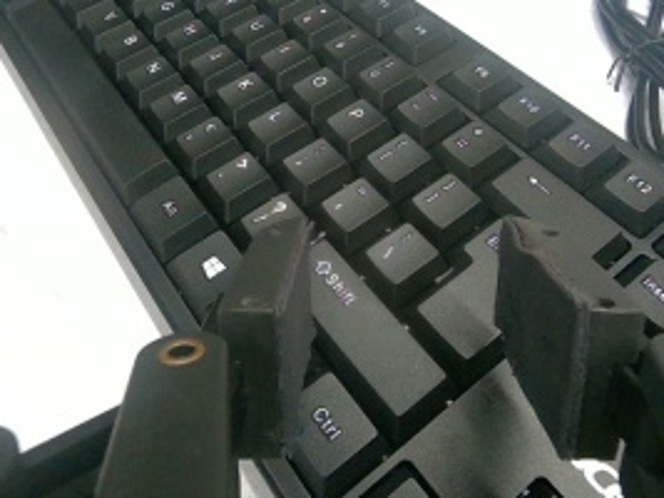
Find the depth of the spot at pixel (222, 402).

Roughly 0.062 m from the viewpoint.

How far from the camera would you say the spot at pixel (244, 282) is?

I'd estimate 0.080 m.

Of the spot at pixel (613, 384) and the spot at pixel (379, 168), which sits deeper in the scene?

The spot at pixel (379, 168) sits farther back.

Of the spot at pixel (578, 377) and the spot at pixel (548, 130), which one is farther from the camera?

I think the spot at pixel (548, 130).

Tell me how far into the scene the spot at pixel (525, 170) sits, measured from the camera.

Its depth is about 0.140 m.

